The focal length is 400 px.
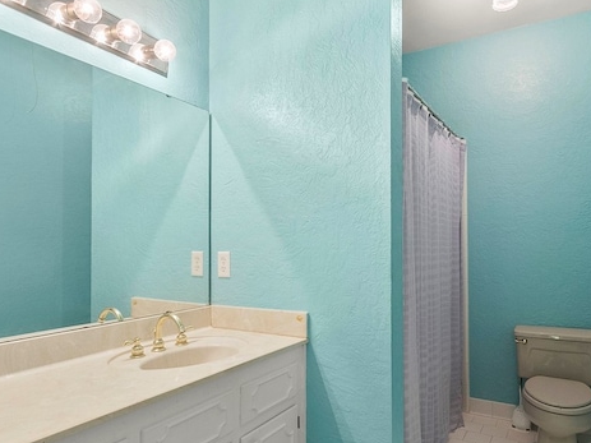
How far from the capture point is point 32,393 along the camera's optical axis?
3.54 feet

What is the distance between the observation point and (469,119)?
8.96 feet

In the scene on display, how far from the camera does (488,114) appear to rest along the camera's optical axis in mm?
2655

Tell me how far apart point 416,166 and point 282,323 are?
968 millimetres

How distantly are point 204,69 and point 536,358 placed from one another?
2.45 m

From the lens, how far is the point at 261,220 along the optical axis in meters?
1.76

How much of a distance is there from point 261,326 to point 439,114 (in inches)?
81.3

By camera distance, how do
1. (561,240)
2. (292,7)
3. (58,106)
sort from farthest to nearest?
1. (561,240)
2. (292,7)
3. (58,106)

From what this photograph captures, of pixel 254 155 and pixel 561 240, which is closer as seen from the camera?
pixel 254 155

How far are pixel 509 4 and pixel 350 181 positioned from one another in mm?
1401

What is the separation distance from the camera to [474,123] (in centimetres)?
271

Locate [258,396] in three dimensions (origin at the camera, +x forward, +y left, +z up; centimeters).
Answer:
(134, 12, -60)

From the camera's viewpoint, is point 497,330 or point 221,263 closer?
point 221,263

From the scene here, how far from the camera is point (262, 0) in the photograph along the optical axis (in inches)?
71.7

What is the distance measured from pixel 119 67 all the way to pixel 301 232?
0.94 m

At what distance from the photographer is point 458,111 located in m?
2.77

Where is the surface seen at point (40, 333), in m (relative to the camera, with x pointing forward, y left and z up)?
(1.34, 0.80, -0.36)

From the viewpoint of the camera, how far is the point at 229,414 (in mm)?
1232

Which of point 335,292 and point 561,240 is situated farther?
point 561,240

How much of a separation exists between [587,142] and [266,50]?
204cm

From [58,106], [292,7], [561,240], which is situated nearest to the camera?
[58,106]

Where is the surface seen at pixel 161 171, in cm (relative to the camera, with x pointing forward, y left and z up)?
(179, 57, 21)

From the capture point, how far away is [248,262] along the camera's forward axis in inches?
70.0
